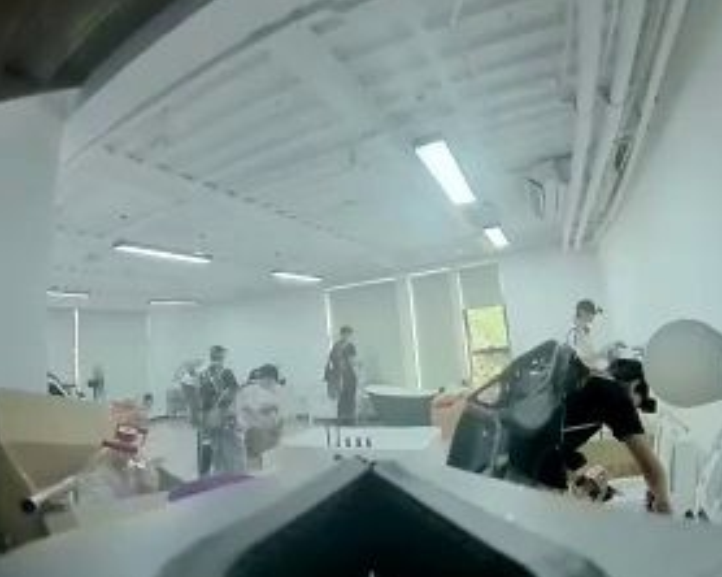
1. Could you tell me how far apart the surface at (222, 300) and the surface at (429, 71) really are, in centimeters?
425.9 centimeters or so.
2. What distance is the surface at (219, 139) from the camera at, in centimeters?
Estimated at 234.5 centimeters.
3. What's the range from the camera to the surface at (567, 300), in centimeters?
The depth is 471.6 centimeters.
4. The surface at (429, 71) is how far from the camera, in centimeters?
The camera is 188.4 centimeters from the surface at (429, 71).
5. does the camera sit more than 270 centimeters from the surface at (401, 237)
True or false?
true
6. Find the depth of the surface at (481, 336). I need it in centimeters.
About 526.5 centimeters from the camera.
